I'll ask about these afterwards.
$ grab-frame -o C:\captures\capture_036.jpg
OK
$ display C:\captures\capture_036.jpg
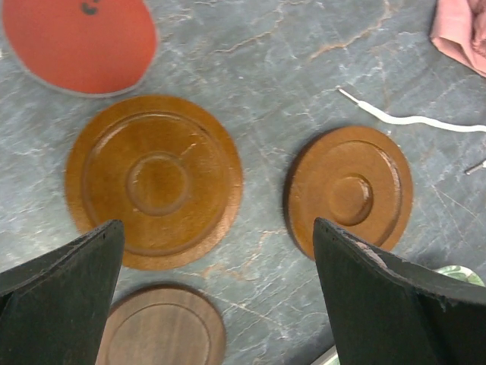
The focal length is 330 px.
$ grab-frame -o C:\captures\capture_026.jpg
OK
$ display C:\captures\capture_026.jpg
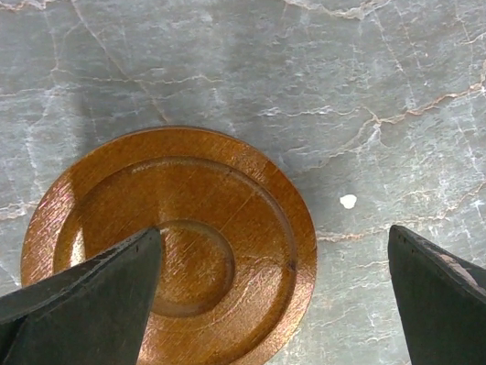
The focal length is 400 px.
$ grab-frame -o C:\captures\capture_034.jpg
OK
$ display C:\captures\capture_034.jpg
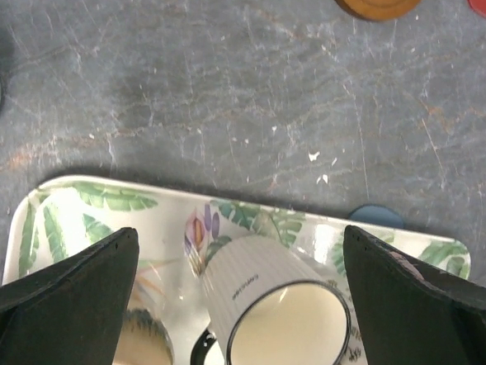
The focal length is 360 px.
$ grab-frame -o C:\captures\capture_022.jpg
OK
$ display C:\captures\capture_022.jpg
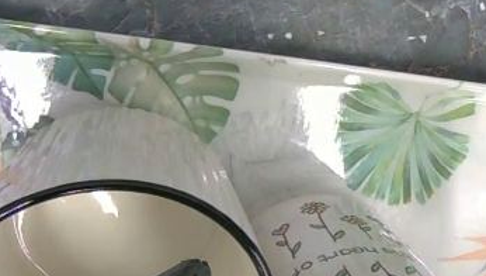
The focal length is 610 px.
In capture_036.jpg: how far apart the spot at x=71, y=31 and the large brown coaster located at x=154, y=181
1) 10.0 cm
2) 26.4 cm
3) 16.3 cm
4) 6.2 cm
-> 1
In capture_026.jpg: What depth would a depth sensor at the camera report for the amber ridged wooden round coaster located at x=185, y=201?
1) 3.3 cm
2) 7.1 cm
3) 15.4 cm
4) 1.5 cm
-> 3
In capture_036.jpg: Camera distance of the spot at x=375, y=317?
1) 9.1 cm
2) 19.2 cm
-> 1
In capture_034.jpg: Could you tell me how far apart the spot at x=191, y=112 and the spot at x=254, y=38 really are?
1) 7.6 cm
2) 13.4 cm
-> 1
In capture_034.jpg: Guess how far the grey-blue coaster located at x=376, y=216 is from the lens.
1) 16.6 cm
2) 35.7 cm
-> 2
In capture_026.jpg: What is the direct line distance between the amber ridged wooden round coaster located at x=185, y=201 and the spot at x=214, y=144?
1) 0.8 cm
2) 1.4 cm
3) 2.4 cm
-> 3
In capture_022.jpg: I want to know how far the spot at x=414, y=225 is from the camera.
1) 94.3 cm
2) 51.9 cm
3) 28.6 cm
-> 3
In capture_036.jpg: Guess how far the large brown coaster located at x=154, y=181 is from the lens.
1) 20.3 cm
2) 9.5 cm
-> 1
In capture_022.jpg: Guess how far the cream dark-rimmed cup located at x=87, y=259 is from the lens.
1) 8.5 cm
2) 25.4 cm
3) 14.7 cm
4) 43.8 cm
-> 2
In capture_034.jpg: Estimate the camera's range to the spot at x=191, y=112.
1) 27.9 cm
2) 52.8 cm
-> 1
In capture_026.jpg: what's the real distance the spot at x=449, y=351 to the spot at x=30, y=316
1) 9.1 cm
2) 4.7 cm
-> 1
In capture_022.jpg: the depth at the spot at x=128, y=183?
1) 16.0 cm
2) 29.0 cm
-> 1
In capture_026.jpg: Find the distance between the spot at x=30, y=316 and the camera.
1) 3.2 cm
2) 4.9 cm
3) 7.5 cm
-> 3
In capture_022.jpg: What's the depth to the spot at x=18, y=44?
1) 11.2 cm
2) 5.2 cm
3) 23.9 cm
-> 3
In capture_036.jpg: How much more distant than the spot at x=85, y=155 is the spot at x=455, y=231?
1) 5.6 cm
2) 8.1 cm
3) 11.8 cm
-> 3
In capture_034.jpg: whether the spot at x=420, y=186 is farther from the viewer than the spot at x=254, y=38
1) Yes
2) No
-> 1
